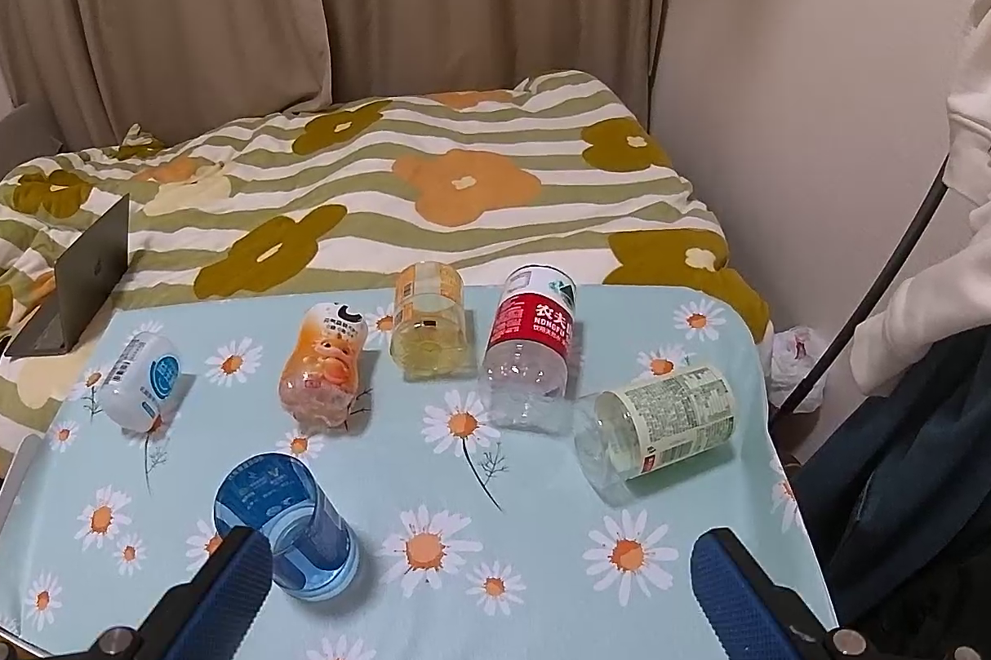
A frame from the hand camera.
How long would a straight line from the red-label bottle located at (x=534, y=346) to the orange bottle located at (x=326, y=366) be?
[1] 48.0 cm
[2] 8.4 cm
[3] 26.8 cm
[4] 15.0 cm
[4] 15.0 cm

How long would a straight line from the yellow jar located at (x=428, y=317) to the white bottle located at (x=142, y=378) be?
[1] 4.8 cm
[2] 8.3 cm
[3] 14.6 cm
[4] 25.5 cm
[4] 25.5 cm

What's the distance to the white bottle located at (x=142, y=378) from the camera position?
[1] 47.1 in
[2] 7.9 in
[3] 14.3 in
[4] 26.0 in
[3] 14.3 in

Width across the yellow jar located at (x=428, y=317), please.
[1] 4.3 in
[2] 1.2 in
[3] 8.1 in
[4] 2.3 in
[4] 2.3 in

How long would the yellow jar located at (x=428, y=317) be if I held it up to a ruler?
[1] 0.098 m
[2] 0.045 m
[1] 0.098 m

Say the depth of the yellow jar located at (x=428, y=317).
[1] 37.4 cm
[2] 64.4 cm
[1] 37.4 cm

